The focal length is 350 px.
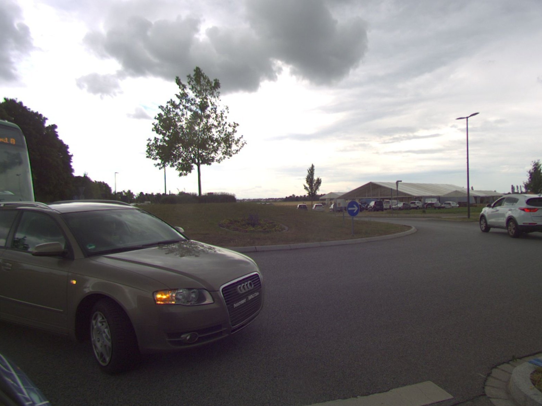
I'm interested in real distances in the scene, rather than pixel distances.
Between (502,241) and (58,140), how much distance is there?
60514 mm

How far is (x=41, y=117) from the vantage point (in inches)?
1786

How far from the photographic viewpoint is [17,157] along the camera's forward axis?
294 inches

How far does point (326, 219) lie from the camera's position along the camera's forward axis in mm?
16798

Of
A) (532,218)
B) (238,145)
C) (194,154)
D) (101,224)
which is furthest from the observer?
(194,154)

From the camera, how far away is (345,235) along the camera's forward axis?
12.9 meters

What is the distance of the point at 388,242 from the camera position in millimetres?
11273

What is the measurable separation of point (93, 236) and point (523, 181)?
47.5 meters

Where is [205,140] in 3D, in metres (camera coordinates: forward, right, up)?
(21.10, -3.93, 3.64)

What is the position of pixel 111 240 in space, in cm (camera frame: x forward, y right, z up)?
(462, -206, -48)

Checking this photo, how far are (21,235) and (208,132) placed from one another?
14.7 m

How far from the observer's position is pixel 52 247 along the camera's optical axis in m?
4.17

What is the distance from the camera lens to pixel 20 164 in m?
7.63

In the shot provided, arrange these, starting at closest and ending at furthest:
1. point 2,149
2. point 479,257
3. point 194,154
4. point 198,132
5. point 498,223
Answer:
point 2,149 < point 479,257 < point 498,223 < point 198,132 < point 194,154

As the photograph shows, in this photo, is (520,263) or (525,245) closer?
(520,263)

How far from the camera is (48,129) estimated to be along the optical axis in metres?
52.6

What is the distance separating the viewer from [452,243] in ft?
35.9

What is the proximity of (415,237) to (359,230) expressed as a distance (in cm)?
246

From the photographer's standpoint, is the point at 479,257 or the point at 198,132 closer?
the point at 479,257

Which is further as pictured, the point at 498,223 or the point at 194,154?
the point at 194,154

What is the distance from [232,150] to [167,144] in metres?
3.63

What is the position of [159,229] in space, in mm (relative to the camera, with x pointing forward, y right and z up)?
(4613, -1452, -337)

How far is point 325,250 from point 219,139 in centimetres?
1206
